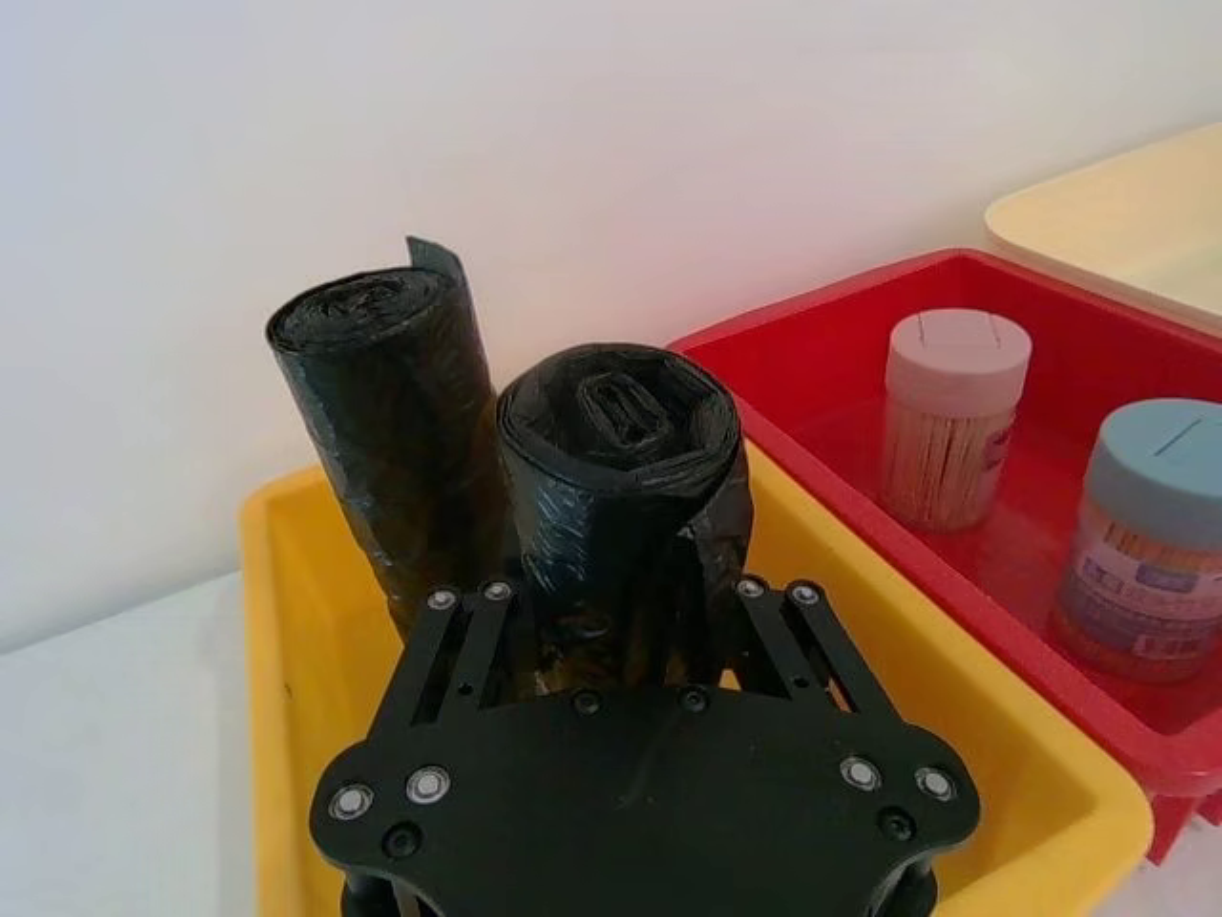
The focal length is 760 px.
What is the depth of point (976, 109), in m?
0.42
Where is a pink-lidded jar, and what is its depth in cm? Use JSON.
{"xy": [957, 362], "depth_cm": 27.4}
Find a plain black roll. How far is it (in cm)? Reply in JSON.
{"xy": [379, 352], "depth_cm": 16.4}
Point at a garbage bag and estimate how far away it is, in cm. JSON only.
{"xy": [638, 497], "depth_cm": 12.1}
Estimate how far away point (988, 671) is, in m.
0.18
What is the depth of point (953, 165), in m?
0.43
